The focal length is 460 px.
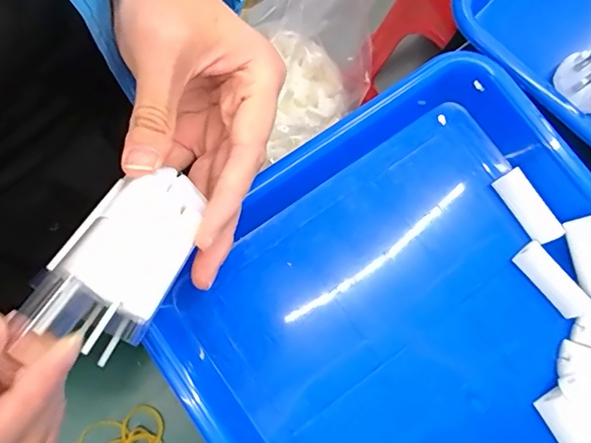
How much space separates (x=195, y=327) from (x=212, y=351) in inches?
0.63

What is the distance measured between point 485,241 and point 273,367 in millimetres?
144

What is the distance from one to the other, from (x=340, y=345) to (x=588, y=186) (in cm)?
16.5

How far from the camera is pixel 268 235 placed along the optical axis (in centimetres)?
26.3

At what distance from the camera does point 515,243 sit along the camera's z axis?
10.95 inches

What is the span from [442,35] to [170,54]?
66.4 centimetres

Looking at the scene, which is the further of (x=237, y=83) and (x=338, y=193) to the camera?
(x=338, y=193)

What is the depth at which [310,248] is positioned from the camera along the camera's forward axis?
0.263 metres

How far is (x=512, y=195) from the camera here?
0.909 feet

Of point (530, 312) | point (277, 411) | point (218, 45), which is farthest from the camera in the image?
point (530, 312)

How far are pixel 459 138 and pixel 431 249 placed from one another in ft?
0.238

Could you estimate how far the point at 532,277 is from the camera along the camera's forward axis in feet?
0.884

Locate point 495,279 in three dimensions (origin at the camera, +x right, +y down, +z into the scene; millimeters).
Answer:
(116, 34, 271)

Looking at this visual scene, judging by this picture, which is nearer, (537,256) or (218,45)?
(218,45)

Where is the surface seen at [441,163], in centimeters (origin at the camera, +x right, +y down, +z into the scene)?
(8.8, -3.5, 28.3)

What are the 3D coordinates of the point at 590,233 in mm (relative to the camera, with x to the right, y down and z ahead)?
(161, 7, 258)

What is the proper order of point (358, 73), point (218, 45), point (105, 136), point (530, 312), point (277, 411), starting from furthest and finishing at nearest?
1. point (358, 73)
2. point (105, 136)
3. point (530, 312)
4. point (277, 411)
5. point (218, 45)

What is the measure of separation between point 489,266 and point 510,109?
0.092 metres

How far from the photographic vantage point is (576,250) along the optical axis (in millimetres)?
264

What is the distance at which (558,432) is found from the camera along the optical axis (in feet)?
0.816

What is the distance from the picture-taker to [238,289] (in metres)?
0.256

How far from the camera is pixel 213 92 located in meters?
0.215

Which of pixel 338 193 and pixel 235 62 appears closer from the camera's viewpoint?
pixel 235 62
